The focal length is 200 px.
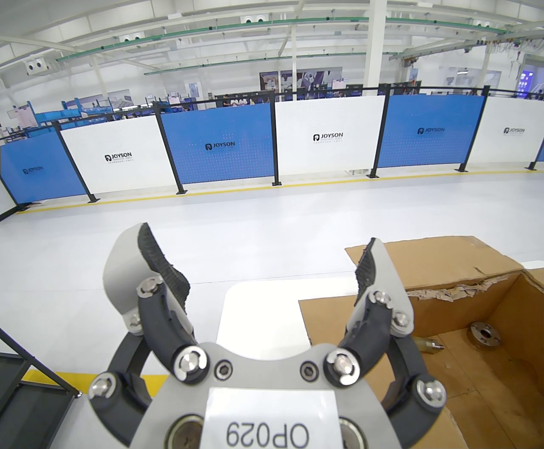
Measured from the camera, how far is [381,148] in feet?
9.144

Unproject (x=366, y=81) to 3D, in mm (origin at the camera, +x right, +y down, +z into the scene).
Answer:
(1338, -1943, 2557)

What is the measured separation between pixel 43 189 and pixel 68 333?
9.771 feet

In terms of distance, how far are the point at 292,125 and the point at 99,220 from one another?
2683 mm

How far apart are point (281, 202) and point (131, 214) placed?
1.849 meters

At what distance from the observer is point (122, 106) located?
8.544 metres

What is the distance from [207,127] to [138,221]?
144.3 centimetres

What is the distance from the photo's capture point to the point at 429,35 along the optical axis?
7.051 meters

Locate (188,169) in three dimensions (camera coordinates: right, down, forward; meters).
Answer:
(-1.068, -0.847, 2.839)

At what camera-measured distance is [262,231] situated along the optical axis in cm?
195.8

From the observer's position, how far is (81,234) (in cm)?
216.4

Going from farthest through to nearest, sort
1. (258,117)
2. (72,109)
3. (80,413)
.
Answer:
1. (72,109)
2. (258,117)
3. (80,413)

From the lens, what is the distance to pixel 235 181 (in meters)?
3.156

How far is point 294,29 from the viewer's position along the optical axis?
6667 millimetres

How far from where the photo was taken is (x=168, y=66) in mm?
8000

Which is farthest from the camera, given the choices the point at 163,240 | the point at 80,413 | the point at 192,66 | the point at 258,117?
the point at 192,66

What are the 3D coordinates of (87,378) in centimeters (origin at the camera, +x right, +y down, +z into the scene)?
(-93.8, 78.9, 99.1)

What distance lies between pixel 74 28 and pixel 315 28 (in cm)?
886.4

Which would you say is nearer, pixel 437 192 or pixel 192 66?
pixel 437 192

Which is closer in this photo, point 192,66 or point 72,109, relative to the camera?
point 72,109

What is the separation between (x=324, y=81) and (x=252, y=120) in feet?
27.500

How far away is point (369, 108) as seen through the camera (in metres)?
2.508

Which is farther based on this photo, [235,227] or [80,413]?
[235,227]
